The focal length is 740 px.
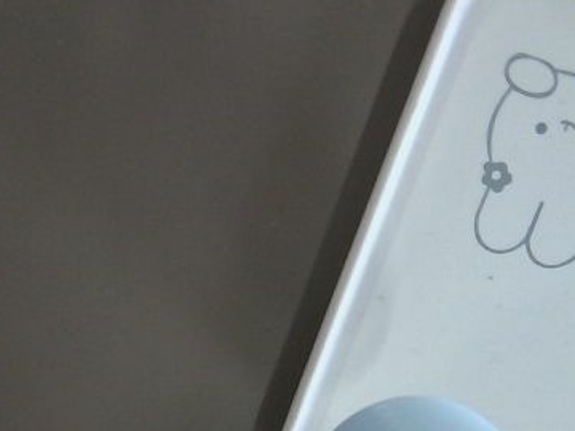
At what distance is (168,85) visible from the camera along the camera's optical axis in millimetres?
226

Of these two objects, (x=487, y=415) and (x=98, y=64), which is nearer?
(x=98, y=64)

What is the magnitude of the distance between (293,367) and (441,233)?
0.07m

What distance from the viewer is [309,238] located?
241 millimetres

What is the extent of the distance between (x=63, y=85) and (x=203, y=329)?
88mm

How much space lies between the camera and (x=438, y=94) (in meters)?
0.24

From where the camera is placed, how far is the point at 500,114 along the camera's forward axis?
24.2cm

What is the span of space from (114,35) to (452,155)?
11.2 cm

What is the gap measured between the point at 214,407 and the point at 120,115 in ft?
0.33

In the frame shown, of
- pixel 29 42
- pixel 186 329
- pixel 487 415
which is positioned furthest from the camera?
pixel 487 415

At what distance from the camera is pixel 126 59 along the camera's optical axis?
8.76 inches

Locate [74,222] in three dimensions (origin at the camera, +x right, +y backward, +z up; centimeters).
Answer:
(-6.6, -22.8, -0.2)

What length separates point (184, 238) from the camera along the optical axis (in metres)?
0.23

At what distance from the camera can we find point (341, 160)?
23.8 cm

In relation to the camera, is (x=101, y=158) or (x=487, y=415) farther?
(x=487, y=415)

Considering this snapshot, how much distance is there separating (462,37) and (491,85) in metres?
0.02

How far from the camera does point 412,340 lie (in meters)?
0.25

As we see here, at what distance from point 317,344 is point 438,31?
0.342 feet

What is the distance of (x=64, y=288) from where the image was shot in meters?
0.23

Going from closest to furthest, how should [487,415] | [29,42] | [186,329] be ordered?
[29,42]
[186,329]
[487,415]

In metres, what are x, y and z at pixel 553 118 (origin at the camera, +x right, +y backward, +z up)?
(0.086, -0.245, 0.031)

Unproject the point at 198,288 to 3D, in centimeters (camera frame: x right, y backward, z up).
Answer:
(-2.9, -23.8, -2.3)

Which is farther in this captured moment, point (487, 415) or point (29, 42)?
point (487, 415)
